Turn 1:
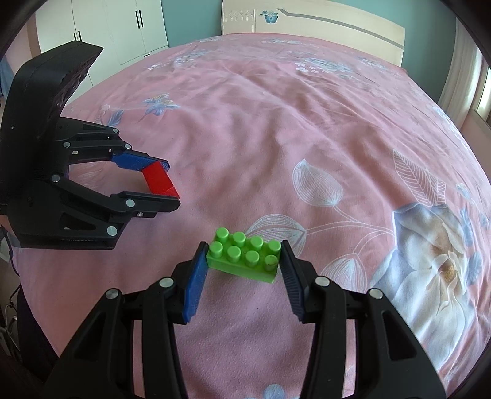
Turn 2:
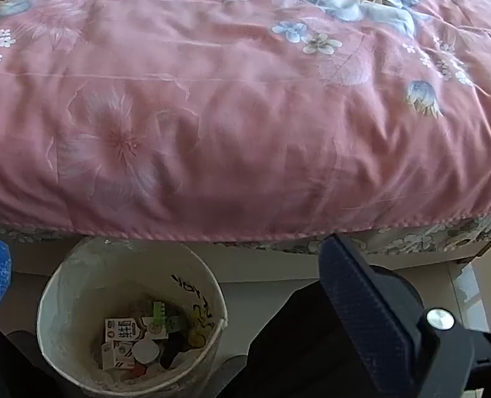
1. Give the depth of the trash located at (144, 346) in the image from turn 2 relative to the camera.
Roughly 26.0 inches.
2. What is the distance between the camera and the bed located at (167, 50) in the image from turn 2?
Roughly 15.5 inches.
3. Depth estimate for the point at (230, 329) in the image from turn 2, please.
Roughly 30.8 inches.
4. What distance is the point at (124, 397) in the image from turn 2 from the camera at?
Roughly 15.9 inches.
